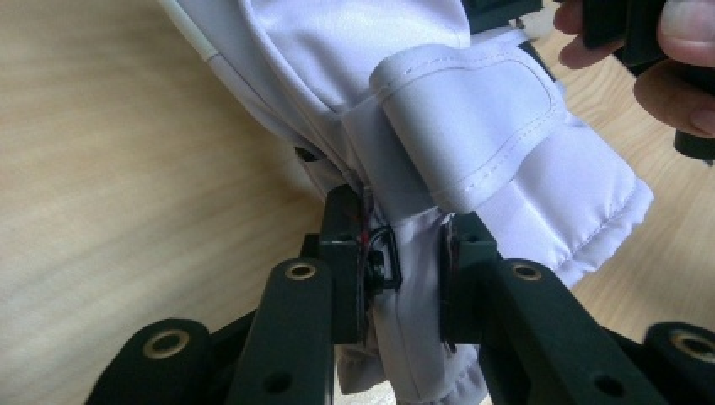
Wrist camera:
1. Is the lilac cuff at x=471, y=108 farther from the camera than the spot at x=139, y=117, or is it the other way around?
The spot at x=139, y=117.
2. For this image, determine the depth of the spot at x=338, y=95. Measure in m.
Around 0.093 m.
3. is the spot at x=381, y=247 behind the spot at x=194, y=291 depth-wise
No
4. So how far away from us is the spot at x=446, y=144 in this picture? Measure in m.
I'd estimate 0.071 m.
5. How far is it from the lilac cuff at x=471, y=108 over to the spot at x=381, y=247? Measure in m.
Roughly 0.037 m in a straight line.
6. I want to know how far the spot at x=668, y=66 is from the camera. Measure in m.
The spot at x=668, y=66 sits about 0.157 m away.
